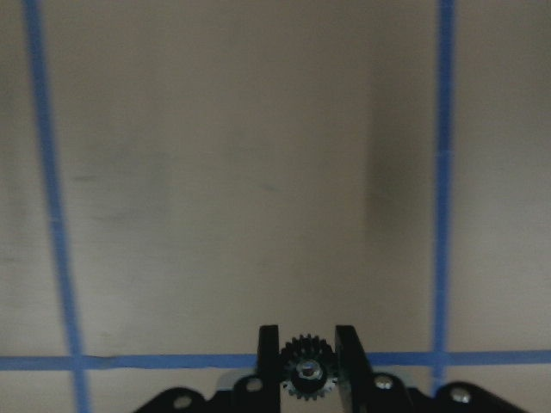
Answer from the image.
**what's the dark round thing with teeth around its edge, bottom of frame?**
a small gear

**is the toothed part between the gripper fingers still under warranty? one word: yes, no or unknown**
Unknown

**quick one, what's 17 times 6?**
17 times 6 is 102.

**Could you tell me how far apart the bearing gear at column 307, row 372 and pixel column 148, row 144 really are?**
About 6 inches

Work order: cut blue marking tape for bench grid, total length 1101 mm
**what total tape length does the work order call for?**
The work order calls for 1101 mm of tape.

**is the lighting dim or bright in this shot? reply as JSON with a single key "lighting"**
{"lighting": "dim"}

**For this image, is the camera closer to pixel column 429, row 194 or not, when compared with the bearing gear at column 307, row 372?**
Nope

